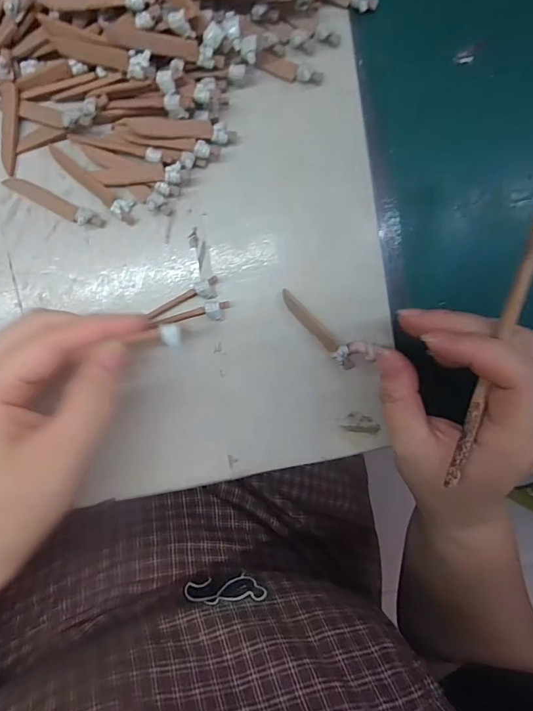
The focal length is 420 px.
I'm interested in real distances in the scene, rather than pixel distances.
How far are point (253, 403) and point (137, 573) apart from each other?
173 millimetres

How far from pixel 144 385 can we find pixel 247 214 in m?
0.12

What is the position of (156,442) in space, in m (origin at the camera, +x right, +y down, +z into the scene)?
(-0.068, 0.053, 0.249)

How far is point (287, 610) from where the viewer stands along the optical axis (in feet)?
0.85

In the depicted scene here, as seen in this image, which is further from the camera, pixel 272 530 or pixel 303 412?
pixel 272 530

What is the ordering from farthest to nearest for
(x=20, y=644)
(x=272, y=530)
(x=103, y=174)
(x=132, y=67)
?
(x=272, y=530), (x=20, y=644), (x=103, y=174), (x=132, y=67)

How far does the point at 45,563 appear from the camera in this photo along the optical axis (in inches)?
12.76

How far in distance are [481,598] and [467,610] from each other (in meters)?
0.01

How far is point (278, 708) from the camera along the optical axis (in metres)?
0.21

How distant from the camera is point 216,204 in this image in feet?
0.79

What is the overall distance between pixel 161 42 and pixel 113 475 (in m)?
0.23

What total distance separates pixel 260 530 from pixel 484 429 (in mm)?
225

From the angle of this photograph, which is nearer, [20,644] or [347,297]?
[347,297]

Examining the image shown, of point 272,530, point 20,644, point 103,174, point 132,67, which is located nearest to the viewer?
point 132,67

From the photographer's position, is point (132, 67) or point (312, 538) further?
point (312, 538)

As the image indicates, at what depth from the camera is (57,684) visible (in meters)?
0.20

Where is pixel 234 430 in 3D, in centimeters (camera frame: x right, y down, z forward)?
(-2.1, 4.6, 25.5)

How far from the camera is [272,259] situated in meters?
0.25

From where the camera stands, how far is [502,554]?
28.4 centimetres

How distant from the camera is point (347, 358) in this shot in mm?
256

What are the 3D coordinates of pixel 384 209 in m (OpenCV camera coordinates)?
(0.067, -0.085, 0.252)

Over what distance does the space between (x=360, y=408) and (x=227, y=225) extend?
0.444ft

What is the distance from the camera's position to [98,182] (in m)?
0.23
